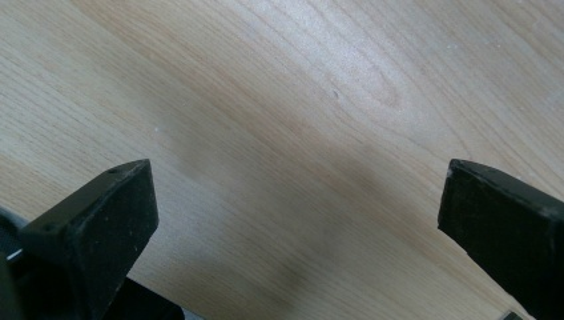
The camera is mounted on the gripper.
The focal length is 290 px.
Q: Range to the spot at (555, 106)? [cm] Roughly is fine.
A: 10 centimeters
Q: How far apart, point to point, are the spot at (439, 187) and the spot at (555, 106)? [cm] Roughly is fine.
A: 5 centimeters
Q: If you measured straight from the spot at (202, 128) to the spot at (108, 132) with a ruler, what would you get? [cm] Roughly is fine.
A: 3 centimeters
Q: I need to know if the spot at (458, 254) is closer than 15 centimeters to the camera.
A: Yep
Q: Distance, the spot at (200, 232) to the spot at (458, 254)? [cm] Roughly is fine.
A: 10 centimeters
